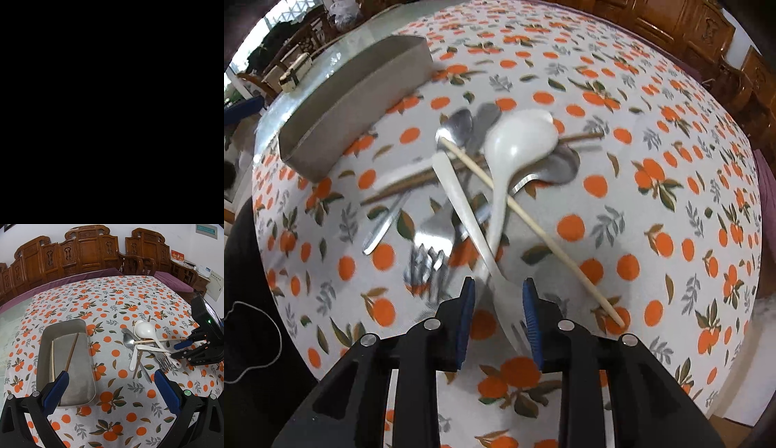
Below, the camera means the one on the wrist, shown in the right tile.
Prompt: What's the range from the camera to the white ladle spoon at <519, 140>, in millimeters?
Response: 136 mm

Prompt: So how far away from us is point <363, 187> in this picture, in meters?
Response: 0.16 m

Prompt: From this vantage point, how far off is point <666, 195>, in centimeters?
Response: 15 cm

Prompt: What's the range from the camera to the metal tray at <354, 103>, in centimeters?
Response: 15 cm

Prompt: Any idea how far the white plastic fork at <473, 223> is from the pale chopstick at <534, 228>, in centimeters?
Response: 4 cm

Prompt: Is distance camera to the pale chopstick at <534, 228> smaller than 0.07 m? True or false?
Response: False

